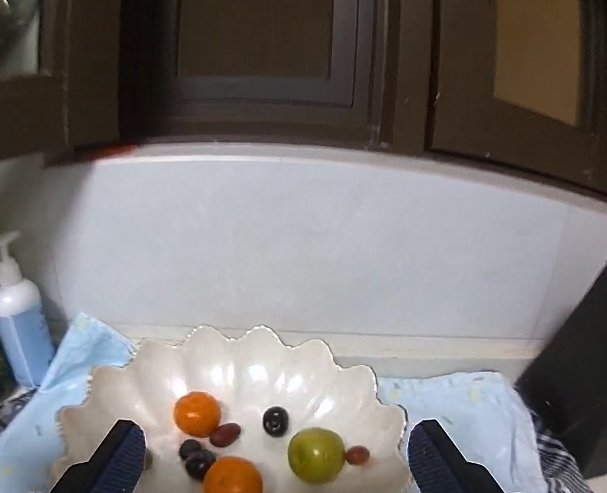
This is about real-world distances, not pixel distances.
The distance of pixel 422,102 from pixel 225,104 is about 9.5 inches.
The image puts pixel 422,102 at a depth of 16.1 inches.
Of pixel 530,185 and pixel 225,104, the more remote from the camera is pixel 225,104.
Pixel 559,85 is at a depth of 16.2 inches.
The segment joining pixel 559,85 and pixel 329,285 has a length of 16.4 inches.
The z-distance from the camera to pixel 329,285 is 15.9 inches.
The z-distance from the camera to pixel 433,471 is 3.4 inches.
The depth of pixel 331,215 is 14.9 inches.
